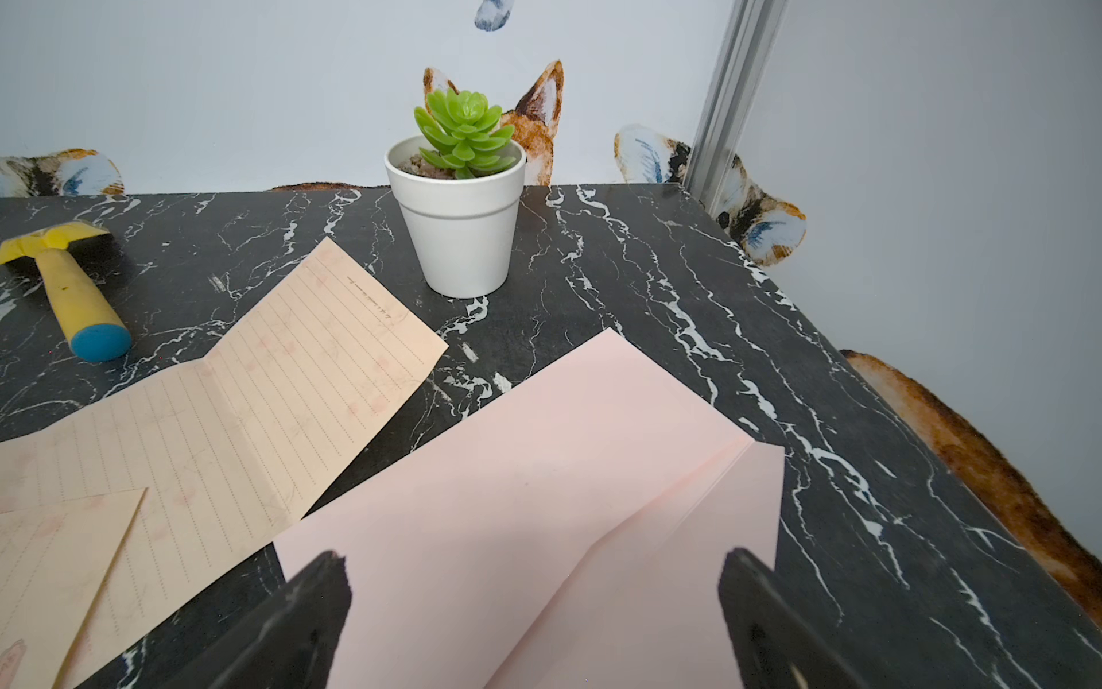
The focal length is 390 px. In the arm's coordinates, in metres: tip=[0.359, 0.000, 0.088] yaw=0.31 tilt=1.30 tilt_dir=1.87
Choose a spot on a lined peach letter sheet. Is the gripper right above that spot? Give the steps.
Lined peach letter sheet: at (239, 432)
Spot straight below the gripper: (529, 648)
Gap right in the picture ≈ -0.154 m
Gap up in the picture ≈ 0.085 m
Picture right, in the arm's axes = (cos(yaw), sin(yaw)) = (cos(0.31), sin(0.31)) = (0.952, 0.305)
Picture up, in the arm's axes = (-sin(yaw), cos(yaw)) = (-0.305, 0.952)
Move = gap right × picture right + gap up × picture up = -0.154 × (0.952, 0.305) + 0.085 × (-0.305, 0.952) = (-0.173, 0.034) m
New position = tip + move = (0.359, 0.000) + (-0.173, 0.034) = (0.186, 0.034) m
Length of the move = √((-0.173)² + 0.034²) = 0.176 m
Lined up (within 0.02 m)? 0.176 ≥ 0.02, so no
